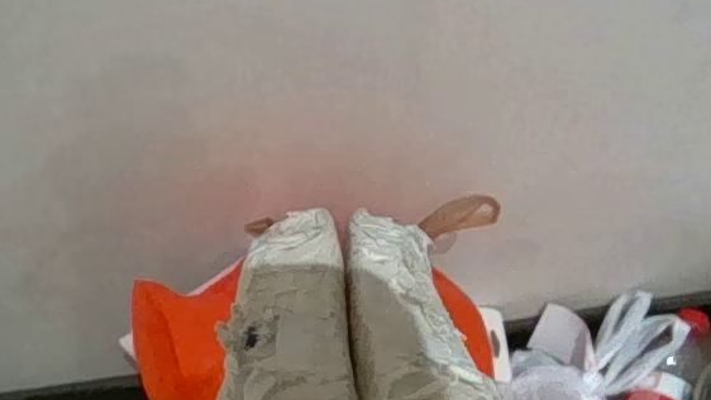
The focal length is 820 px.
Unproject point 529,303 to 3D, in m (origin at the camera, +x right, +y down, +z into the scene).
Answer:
(0.163, 0.100, 0.800)

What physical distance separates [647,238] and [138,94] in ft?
1.52

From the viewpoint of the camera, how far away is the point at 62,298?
65.7 cm

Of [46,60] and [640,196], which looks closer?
[46,60]

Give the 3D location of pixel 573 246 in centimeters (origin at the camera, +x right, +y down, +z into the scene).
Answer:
(18.6, 4.2, 73.5)

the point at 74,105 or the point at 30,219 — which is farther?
the point at 30,219

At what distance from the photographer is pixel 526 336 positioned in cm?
83.8

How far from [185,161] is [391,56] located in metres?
0.15

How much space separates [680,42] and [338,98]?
22.4cm

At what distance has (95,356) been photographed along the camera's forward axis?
73.8 cm

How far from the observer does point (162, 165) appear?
56.0 centimetres

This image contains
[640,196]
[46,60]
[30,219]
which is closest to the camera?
[46,60]

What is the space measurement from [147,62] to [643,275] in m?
0.52

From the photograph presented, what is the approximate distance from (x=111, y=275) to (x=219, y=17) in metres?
0.26

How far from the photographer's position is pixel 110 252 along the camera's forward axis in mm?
624

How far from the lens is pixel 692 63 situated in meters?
0.59

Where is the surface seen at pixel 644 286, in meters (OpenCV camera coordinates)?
(0.271, 0.084, 0.809)

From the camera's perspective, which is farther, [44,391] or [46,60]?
[44,391]

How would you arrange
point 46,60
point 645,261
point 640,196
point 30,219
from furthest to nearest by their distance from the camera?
point 645,261 → point 640,196 → point 30,219 → point 46,60

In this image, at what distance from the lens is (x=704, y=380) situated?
0.74 metres

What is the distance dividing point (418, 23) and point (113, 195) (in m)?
0.24

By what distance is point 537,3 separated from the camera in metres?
0.52

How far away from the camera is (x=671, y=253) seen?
77.2 centimetres
